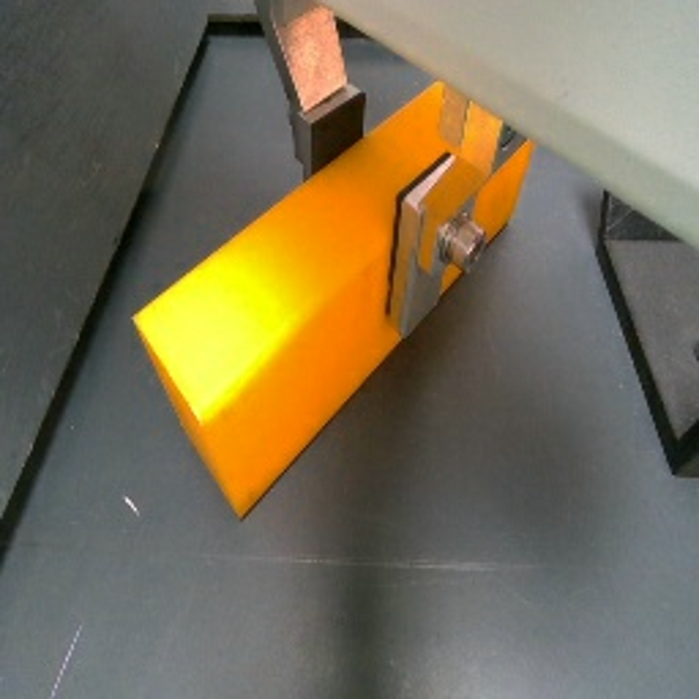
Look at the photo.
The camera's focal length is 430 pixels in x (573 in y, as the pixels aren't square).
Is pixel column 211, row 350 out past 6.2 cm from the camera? Yep.
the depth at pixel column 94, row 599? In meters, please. 0.122 m.
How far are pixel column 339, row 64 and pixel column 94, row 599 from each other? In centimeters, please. 14.4 cm.
